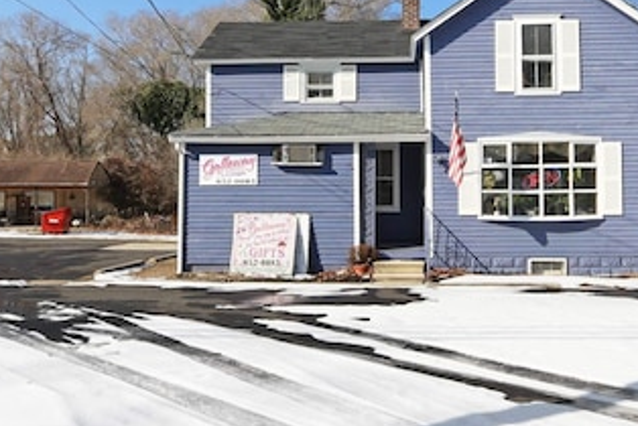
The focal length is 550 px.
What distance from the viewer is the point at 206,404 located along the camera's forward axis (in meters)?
4.72

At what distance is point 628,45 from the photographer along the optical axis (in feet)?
37.8

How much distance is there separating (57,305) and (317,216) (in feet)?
17.4

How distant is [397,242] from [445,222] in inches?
73.6

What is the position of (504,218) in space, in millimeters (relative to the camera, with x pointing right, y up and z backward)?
(4171, -101, -11800)

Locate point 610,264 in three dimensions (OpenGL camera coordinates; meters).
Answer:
(6.47, -1.14, -11.51)

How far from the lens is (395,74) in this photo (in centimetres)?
1440

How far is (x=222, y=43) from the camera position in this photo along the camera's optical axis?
51.5 ft

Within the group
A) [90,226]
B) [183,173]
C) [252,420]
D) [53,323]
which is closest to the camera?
[252,420]

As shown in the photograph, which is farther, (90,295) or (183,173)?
(183,173)

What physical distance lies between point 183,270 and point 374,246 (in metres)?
4.35

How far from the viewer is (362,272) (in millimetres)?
11899

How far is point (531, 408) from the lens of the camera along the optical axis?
4.38m

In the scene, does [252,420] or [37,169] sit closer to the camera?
[252,420]

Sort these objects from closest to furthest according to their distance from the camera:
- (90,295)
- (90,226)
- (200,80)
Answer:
1. (90,295)
2. (90,226)
3. (200,80)

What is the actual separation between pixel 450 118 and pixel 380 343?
7091 millimetres

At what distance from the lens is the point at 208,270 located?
1290cm

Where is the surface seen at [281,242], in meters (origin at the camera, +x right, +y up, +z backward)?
(-0.77, -0.62, -12.40)

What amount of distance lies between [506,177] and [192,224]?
723 centimetres

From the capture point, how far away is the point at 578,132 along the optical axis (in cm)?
1167

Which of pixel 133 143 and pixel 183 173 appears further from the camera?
pixel 133 143

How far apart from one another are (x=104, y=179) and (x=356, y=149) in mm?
23914

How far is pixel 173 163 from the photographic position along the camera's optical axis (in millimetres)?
33858
